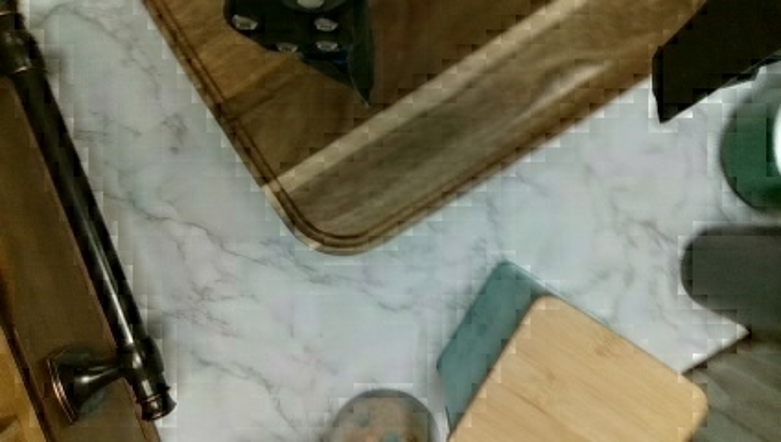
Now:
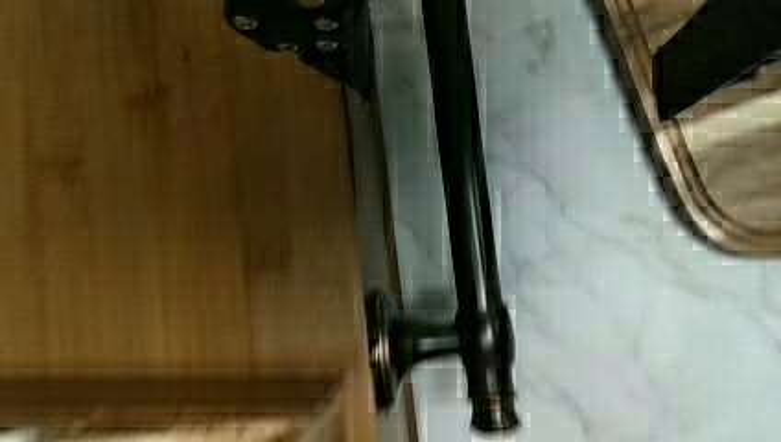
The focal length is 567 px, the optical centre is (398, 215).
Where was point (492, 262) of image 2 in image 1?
[134, 312]
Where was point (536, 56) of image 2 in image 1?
[175, 140]
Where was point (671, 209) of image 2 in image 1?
[290, 230]
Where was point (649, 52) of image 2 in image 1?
[243, 127]
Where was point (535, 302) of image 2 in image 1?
[218, 315]
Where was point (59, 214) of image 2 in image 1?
out of view
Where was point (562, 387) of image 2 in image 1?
[249, 367]
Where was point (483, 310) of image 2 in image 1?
[131, 344]
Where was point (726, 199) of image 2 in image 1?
[317, 219]
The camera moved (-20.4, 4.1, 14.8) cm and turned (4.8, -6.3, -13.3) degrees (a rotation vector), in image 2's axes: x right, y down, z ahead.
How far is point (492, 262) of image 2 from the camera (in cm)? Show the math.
In image 1: (134, 312)
Lens distortion: small
With the camera's turn undone = (134, 312) rotated by (-4.8, 6.3, 13.3) degrees = (183, 301)
Shift in x = 183 − 492 = -309 px
Pixels from centre = 183 − 398 = -215 px
Depth = (focal length × move right − pixels from centre × move ahead) ÷ shift = (567 × (-20.4) − (-215) × 14.8) ÷ (-309) = (-11566.8 − (-3182)) ÷ (-309) = -8384.8 ÷ (-309) = 27.1 cm
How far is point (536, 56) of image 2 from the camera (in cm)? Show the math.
In image 1: (175, 140)
Lens distortion: small
With the camera's turn undone = (175, 140) rotated by (-4.8, 6.3, 13.3) degrees = (262, 149)
Shift in x = 262 − 536 = -274 px
Pixels from centre = 262 − 398 = -136 px
Depth = (focal length × move right − pixels from centre × move ahead) ÷ shift = (567 × (-20.4) − (-136) × 14.8) ÷ (-274) = (-11566.8 − (-2012.8)) ÷ (-274) = -9554 ÷ (-274) = 34.9 cm
